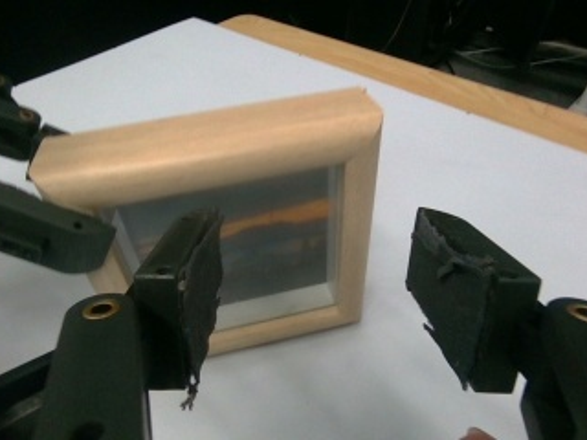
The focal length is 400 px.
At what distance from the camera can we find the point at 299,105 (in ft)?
0.48

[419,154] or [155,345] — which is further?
[419,154]

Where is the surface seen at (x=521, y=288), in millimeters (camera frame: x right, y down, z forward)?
(37, 11, 67)

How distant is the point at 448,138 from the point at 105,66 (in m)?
0.39

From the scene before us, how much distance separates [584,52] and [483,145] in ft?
5.97

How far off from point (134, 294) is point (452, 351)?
0.203 feet

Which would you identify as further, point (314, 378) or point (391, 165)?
point (391, 165)

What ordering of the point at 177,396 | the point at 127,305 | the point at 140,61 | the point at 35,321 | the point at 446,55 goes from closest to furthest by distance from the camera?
the point at 127,305 → the point at 177,396 → the point at 35,321 → the point at 140,61 → the point at 446,55

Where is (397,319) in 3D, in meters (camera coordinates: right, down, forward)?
(0.056, 0.055, 0.220)

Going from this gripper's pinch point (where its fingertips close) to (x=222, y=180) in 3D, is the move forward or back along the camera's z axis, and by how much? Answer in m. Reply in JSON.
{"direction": "forward", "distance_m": 0.025}

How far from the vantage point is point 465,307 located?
0.07 metres

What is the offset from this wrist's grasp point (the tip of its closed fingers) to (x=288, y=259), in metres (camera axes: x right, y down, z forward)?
(-0.006, 0.012, 0.070)

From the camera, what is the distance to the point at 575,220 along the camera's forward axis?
26.9 cm

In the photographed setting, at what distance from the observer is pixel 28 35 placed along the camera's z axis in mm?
733

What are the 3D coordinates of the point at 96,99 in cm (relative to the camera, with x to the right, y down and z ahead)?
(-20.4, -12.4, 40.2)

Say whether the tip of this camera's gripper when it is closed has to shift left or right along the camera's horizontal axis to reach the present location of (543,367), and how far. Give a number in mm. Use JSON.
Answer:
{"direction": "right", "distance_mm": 34}

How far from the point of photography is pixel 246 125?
0.455ft

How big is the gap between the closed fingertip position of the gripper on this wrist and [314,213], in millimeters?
54

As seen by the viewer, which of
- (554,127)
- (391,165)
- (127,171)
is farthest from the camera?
(554,127)

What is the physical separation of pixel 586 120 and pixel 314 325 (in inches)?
13.85

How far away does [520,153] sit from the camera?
31.9cm

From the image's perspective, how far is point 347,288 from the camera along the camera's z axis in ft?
0.64

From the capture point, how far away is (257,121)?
0.14 metres

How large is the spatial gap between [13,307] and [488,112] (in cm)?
42.9

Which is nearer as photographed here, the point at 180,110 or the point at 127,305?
the point at 127,305

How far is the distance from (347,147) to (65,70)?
45.1 centimetres

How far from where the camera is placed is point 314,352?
208 millimetres
